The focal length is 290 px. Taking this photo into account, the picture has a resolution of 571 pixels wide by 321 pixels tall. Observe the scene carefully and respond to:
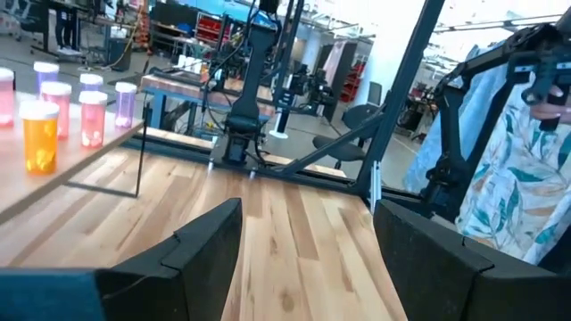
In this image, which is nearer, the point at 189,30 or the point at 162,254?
the point at 162,254

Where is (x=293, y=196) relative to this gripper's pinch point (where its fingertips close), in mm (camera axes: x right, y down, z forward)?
(4, 63, 597)

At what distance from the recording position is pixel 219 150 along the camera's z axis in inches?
31.05

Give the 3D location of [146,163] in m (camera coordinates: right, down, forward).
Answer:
(-0.324, 0.002, 0.663)

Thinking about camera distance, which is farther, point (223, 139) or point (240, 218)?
point (223, 139)

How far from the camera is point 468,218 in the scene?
2727mm

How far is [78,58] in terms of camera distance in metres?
4.799

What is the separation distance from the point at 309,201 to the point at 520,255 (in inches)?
94.07

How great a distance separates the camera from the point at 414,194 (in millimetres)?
895

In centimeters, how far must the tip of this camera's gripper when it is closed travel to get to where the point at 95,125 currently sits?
33.7

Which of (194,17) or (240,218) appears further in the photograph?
(194,17)

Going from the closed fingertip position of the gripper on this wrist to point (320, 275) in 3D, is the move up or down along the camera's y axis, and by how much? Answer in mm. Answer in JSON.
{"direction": "down", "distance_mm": 163}

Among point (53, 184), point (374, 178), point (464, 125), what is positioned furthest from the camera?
point (464, 125)

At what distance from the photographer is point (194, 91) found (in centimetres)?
170.1

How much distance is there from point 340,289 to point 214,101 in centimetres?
149.2

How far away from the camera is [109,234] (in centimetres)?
42.4

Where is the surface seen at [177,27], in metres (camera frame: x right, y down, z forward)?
(-1.890, -2.328, 4.918)

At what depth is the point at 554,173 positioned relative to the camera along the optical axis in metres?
2.168

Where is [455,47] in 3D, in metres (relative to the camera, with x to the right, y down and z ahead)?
(2.687, -1.843, 4.574)

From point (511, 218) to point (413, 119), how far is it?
399.5 centimetres

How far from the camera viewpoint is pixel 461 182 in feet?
2.663

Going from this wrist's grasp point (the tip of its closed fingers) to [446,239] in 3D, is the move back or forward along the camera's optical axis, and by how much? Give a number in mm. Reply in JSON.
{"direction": "back", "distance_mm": 36}

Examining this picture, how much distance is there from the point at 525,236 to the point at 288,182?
239.8 cm

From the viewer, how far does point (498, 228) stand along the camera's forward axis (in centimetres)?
245.0

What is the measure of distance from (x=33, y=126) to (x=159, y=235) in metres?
0.251

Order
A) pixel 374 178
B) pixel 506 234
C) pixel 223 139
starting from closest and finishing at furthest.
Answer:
pixel 374 178
pixel 223 139
pixel 506 234

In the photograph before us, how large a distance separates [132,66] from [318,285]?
5676mm
